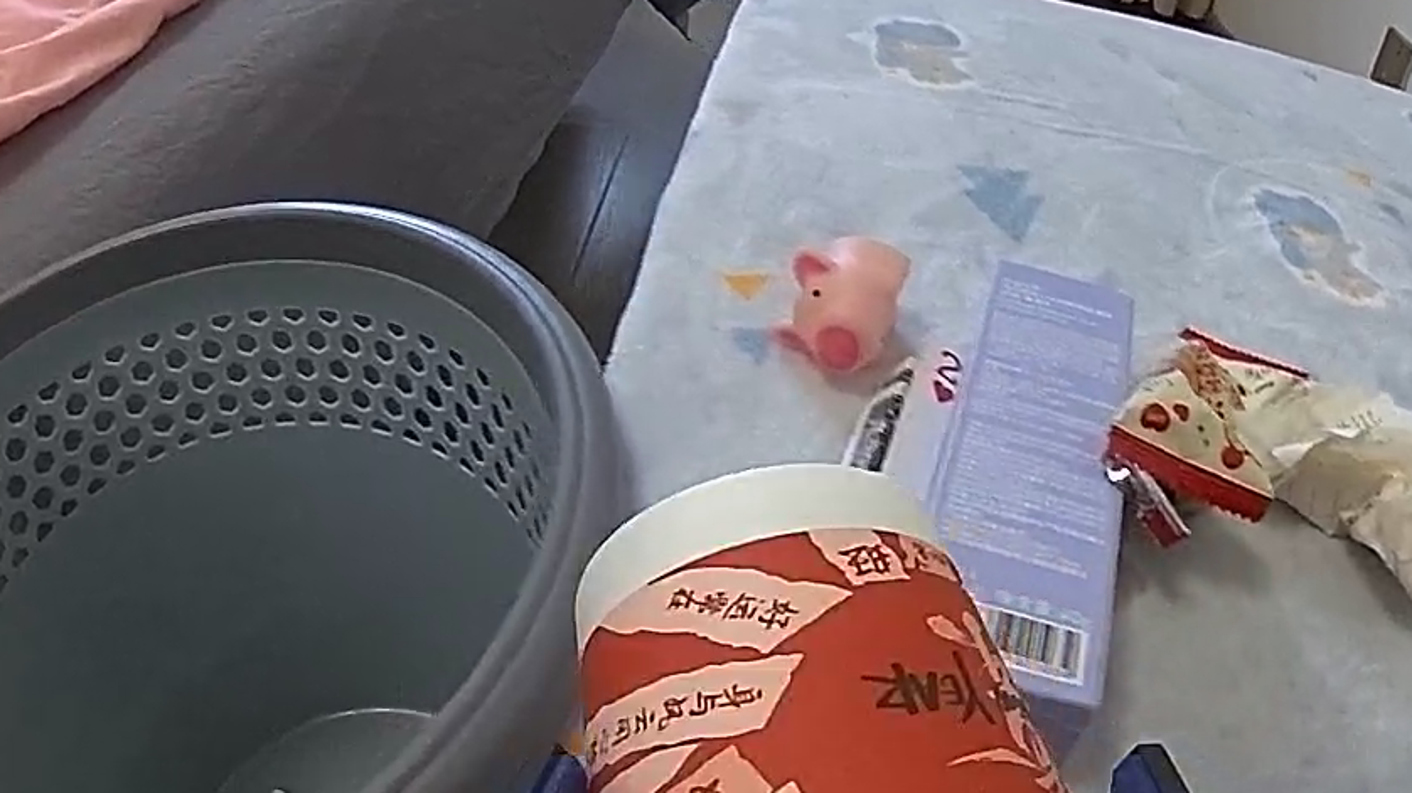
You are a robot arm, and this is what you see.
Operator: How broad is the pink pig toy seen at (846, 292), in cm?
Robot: 3.0 centimetres.
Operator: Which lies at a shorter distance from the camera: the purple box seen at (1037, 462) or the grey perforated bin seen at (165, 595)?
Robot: The purple box.
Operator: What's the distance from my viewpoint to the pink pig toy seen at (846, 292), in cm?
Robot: 28.5 centimetres.
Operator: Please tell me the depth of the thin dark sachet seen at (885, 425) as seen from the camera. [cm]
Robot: 27.4 centimetres.
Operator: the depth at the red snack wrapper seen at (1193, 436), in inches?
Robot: 9.6 inches.
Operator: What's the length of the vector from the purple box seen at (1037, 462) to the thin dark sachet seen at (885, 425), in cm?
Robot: 4.9 centimetres.
